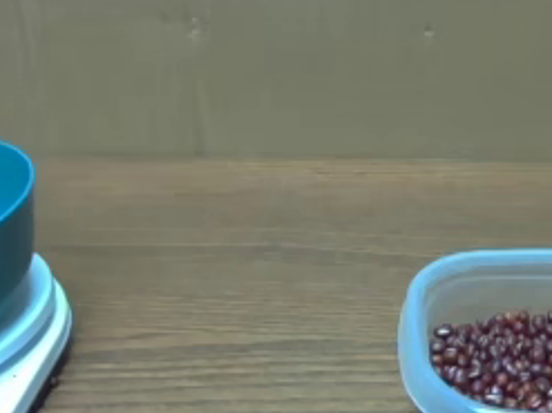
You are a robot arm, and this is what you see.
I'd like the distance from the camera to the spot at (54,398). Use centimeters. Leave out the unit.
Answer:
38.2
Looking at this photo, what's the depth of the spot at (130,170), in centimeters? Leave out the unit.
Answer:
63.3
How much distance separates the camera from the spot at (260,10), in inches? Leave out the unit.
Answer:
23.0
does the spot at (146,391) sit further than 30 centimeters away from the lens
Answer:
Yes
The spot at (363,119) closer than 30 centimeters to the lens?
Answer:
No
